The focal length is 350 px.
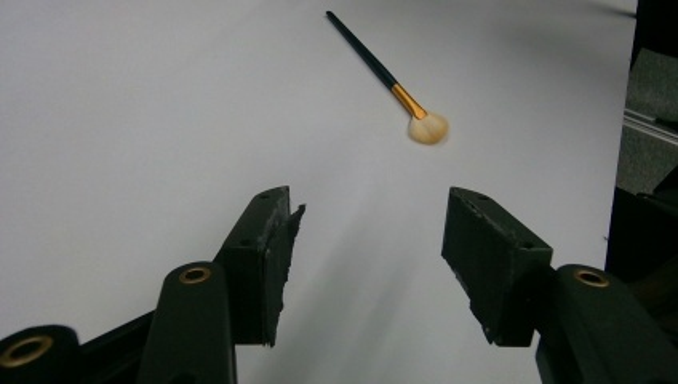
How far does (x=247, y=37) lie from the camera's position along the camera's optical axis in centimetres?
28.6

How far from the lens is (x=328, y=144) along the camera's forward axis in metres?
0.23

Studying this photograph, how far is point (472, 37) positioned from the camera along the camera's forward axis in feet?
0.99

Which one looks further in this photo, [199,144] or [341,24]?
[341,24]

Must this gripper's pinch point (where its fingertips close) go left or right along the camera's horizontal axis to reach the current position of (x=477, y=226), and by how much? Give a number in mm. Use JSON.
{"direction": "right", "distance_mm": 24}

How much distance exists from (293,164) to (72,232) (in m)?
0.13

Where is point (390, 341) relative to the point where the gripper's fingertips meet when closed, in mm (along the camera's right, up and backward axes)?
(15, -65, -53)

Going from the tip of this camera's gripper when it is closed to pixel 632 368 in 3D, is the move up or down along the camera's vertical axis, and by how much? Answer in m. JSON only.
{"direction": "down", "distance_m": 0.018}

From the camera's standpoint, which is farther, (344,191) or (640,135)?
(640,135)

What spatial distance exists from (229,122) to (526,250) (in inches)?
8.15

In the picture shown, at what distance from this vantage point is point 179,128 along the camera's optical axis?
0.23 m

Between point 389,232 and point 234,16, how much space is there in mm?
237

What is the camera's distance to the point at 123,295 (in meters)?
0.17

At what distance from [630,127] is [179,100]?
146.1 cm

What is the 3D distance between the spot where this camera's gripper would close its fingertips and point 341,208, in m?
0.09

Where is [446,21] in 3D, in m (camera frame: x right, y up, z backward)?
(0.099, 0.154, -0.312)

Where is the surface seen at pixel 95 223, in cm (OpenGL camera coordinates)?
(-13.4, -1.8, -19.1)

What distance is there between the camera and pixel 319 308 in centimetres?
17.2

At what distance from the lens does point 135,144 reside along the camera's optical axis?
22.1 centimetres

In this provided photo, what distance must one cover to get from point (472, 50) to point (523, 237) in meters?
0.26

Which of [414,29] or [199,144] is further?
[414,29]

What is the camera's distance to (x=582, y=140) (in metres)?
0.24

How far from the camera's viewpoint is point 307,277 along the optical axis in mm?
180

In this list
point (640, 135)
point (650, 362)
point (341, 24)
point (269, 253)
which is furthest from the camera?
point (640, 135)

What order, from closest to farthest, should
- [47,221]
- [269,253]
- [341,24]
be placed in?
[269,253] → [47,221] → [341,24]

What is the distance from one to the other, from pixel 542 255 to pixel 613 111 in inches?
10.34

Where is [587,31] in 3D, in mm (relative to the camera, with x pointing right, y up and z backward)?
(231, 148, -316)
